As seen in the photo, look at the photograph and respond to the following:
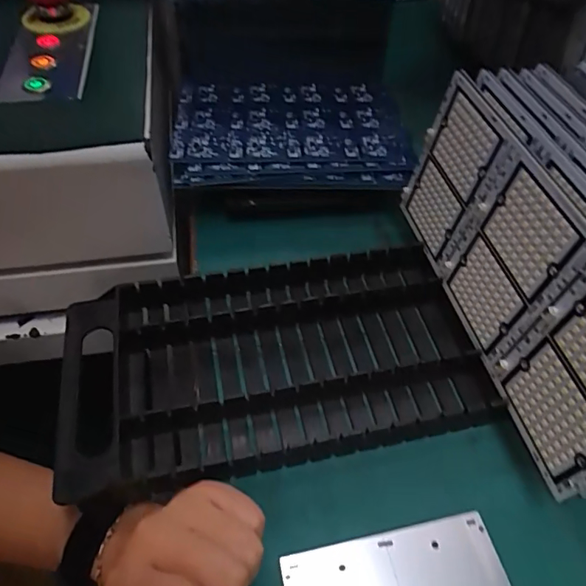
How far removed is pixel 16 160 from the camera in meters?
0.32

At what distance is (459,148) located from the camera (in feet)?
1.06

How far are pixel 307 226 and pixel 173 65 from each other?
0.714ft

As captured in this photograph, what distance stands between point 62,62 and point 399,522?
444 millimetres

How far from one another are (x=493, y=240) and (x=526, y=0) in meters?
0.32

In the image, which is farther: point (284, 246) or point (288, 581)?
point (284, 246)

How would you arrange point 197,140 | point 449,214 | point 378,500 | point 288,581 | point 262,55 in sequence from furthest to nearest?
point 262,55
point 197,140
point 449,214
point 378,500
point 288,581

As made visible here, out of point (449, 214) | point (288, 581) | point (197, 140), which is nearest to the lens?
point (288, 581)

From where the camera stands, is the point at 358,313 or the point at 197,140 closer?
the point at 358,313

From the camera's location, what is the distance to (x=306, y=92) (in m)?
0.47

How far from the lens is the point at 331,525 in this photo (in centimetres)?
26.9

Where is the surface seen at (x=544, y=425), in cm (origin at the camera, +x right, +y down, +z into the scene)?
(13.9, 7.3, 26.6)

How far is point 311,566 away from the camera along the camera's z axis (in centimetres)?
25.7

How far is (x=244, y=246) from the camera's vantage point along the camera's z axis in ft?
1.46

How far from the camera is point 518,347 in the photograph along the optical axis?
0.28 meters

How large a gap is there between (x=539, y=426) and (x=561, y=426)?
0.052 ft

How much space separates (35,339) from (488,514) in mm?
403

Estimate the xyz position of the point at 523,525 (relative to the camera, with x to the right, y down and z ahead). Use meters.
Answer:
(0.130, 0.131, 0.271)

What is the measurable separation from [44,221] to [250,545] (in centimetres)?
27.5

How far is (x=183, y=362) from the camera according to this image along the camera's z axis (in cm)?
34.3

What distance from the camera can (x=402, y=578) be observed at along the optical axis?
255 millimetres

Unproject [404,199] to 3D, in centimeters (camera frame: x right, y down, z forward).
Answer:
(9.3, -7.7, 39.9)

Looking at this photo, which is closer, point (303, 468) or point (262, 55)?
point (303, 468)
